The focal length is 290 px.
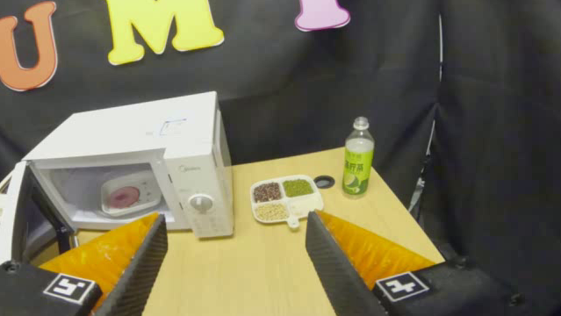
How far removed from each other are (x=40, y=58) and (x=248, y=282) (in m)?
0.942

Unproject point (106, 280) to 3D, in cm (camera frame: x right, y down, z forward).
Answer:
(-6.0, 5.6, 8.1)

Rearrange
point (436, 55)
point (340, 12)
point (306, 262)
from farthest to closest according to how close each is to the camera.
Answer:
1. point (436, 55)
2. point (340, 12)
3. point (306, 262)

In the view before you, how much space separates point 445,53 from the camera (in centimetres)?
83.0

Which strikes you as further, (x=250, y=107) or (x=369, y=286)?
(x=250, y=107)

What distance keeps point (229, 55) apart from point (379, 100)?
0.537 metres

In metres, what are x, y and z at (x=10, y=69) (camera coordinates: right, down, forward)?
(-0.914, -0.297, 0.574)

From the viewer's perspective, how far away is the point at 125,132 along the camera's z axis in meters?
0.513

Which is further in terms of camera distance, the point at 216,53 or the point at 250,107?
the point at 250,107

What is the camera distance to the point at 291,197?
667 millimetres

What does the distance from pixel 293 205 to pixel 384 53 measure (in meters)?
0.623

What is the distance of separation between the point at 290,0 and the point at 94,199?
826mm

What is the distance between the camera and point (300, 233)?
22.68 inches

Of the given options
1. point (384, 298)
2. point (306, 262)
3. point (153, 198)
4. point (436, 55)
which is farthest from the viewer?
point (436, 55)

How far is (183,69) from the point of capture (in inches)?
29.74

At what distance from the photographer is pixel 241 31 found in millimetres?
724

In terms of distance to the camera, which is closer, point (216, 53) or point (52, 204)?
point (52, 204)

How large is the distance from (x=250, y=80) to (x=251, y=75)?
0.018 meters

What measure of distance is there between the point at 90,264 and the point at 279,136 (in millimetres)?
846

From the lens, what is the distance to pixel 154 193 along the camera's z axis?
0.641 meters

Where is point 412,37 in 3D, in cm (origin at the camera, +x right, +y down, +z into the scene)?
(47.7, -43.5, 80.7)

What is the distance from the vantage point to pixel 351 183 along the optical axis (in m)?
0.626

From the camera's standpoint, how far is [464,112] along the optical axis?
84.9 cm
